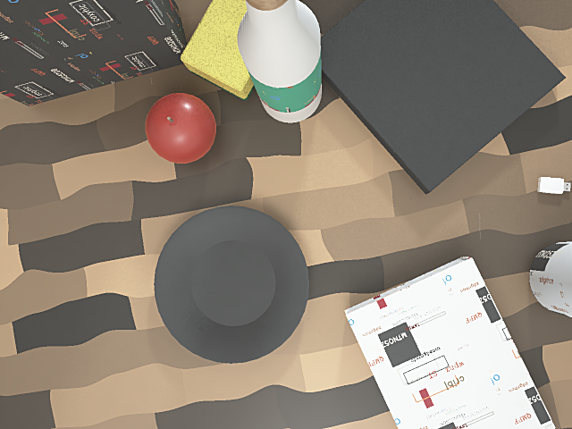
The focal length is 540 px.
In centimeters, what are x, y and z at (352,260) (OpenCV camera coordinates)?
(6.3, 4.4, 50.7)

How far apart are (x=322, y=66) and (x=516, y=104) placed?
0.588 ft

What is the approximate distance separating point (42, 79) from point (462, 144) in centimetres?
38.6

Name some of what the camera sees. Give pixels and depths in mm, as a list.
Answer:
- box (434, 78): 491 mm
- plate (231, 284): 510 mm
- plug (552, 185): 492 mm

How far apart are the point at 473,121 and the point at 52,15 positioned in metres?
0.358

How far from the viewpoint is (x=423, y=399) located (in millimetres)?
463

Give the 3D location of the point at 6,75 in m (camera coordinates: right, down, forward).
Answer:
(-0.241, -0.120, 0.461)

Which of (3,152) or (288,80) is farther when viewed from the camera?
(3,152)

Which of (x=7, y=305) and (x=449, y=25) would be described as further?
(x=7, y=305)

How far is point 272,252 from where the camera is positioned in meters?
0.505

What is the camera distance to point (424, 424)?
461 mm

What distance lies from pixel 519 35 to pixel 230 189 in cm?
30.3

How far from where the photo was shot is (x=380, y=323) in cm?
46.9

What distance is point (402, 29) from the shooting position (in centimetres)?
49.6

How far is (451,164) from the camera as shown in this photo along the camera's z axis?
19.08 inches

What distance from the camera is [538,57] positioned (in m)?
0.485

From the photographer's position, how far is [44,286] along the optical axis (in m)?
0.528
